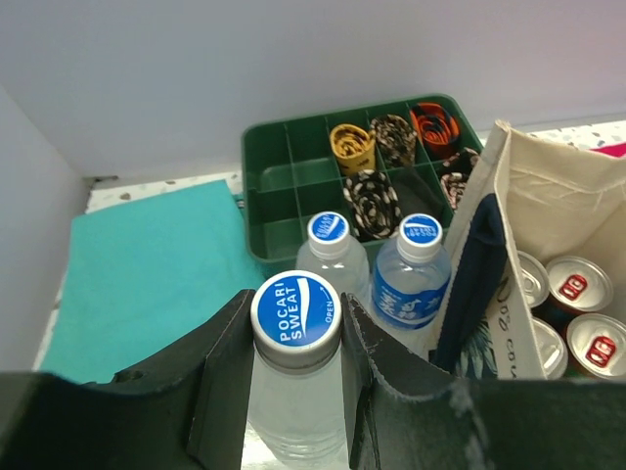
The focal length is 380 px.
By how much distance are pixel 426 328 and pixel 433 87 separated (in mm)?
371

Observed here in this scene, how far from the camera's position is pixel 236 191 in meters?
0.584

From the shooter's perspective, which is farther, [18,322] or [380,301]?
[18,322]

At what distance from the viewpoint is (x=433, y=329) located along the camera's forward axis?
375 millimetres

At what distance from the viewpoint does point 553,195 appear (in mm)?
263

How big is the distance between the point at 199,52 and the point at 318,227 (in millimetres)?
339

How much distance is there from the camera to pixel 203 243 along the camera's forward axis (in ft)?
1.632

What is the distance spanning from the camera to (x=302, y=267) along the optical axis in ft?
1.022

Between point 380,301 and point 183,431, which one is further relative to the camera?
point 380,301

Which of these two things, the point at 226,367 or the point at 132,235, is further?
the point at 132,235

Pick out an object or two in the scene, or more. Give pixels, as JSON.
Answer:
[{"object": "clear Pocari Sweat bottle", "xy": [295, 313]}]

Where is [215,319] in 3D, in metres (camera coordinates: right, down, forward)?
(-0.030, 0.024, 0.111)

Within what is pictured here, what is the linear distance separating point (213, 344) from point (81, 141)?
24.16 inches

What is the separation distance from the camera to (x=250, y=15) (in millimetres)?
448

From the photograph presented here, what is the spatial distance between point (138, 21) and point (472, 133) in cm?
43.0

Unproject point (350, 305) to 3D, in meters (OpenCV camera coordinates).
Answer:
(0.010, 0.022, 0.126)

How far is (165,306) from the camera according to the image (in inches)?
17.93

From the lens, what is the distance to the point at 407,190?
48.6 centimetres
